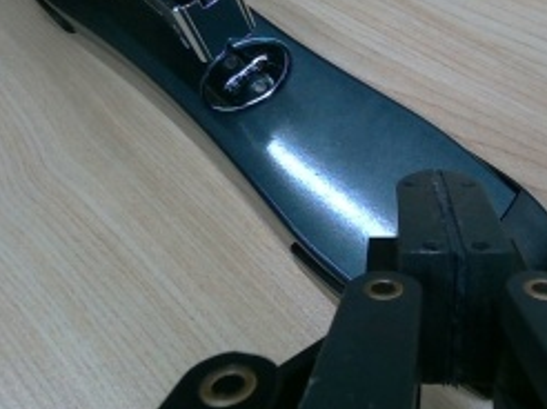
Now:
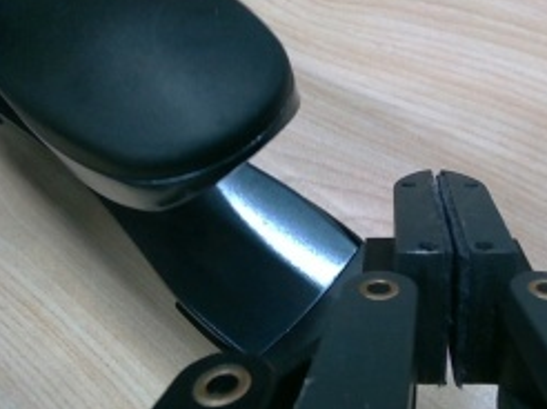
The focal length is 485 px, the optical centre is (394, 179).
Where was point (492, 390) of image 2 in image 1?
out of view
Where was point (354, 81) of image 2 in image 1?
[475, 9]
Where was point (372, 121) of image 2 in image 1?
[498, 59]
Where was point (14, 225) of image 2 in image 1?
[86, 147]
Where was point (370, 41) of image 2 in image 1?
out of view
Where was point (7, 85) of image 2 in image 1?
moved
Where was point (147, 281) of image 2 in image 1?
[236, 225]
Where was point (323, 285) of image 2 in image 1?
hidden
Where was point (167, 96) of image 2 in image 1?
moved
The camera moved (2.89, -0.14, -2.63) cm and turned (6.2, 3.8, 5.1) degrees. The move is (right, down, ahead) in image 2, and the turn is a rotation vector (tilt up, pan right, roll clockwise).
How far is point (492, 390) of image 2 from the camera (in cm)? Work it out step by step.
In image 1: out of view, so can't triangulate
Estimated depth ≈ 13.1 cm
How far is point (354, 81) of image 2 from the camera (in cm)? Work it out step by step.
In image 1: (475, 9)
Lens distortion: small
Corrected for the turn = (475, 9) rotated by (-6.2, -3.8, -5.1) degrees = (428, 62)
Disparity in x = 428 − 354 = 74 px
Pixels from centre = 428 − 394 = 34 px
Depth = (focal length × move right − pixels from centre × move ahead) / disparity = (485 × 2.89 − 34 × (-2.63)) / 74 = (1401.65 − (-89.42)) / 74 = 1491.07 / 74 = 20.1 cm
